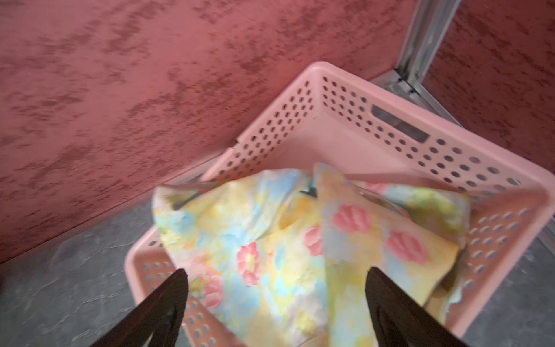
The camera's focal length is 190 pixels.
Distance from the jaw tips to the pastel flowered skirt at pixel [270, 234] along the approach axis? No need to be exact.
10 cm
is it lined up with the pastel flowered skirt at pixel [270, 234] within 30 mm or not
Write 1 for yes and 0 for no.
0
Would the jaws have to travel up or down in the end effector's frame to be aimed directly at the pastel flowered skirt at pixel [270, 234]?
down
